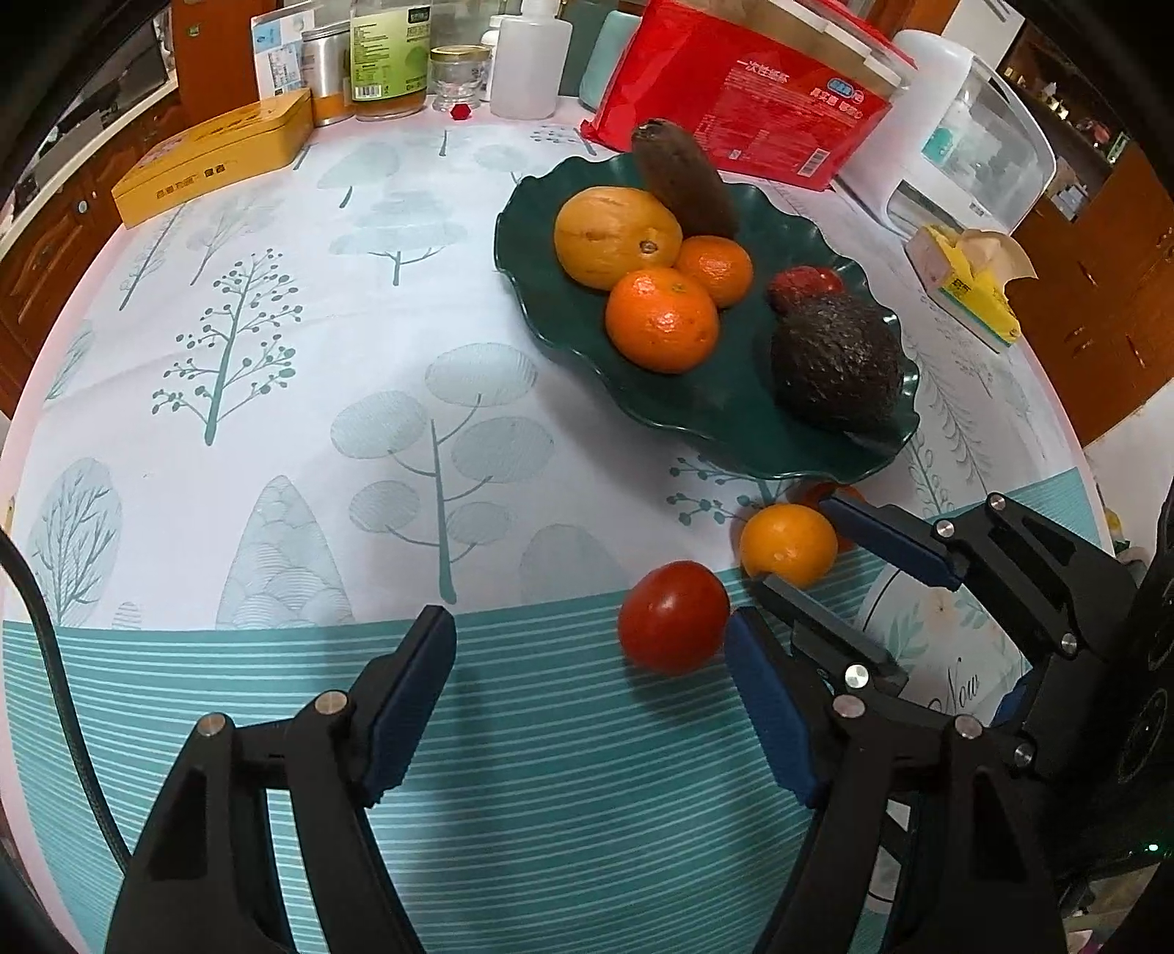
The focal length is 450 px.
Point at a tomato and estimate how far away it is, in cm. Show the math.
Location: (674, 614)
Endpoints: (658, 672), (688, 560)
Size in the image = √((688 - 658)² + (672 - 560)²) = 116 px
True size ≈ 3.4 cm
Distance = focal length · true size / size in the image = 450 · 3.4 / 116 = 13.2 cm
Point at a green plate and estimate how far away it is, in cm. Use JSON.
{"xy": [723, 409], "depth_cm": 17.9}
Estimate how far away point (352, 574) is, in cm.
13.0
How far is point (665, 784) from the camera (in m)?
0.123
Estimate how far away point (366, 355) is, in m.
0.163
